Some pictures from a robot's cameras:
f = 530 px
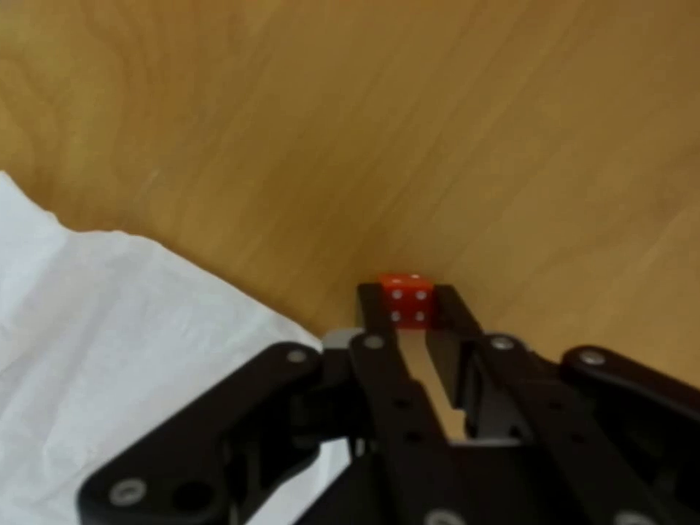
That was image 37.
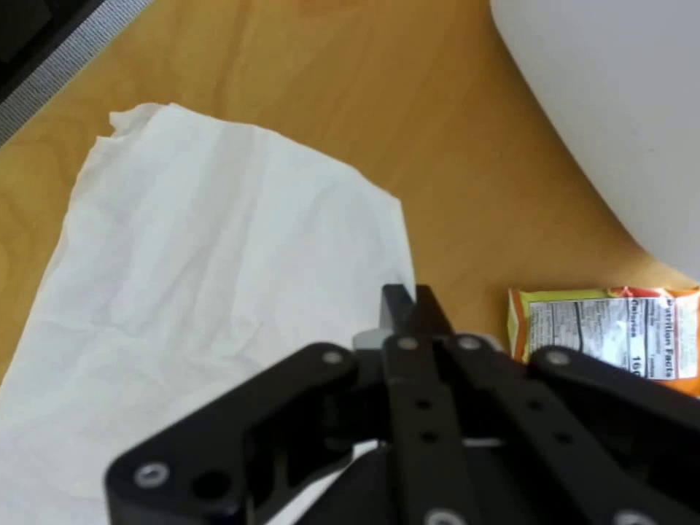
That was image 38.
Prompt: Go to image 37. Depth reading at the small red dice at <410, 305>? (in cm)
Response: 16.9

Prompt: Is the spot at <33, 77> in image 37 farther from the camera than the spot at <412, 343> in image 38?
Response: yes

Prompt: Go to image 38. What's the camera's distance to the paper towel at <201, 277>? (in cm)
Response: 23.5

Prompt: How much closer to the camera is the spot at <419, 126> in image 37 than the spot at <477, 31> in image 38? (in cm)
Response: 9.8

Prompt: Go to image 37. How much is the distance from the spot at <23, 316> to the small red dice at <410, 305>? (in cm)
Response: 12.3

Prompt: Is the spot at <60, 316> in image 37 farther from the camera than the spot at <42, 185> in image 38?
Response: no

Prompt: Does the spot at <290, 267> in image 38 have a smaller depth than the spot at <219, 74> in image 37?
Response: no

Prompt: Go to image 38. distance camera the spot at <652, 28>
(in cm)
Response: 18.2

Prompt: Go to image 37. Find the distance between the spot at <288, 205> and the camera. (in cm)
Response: 17.2

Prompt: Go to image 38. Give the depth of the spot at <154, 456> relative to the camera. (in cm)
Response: 8.6

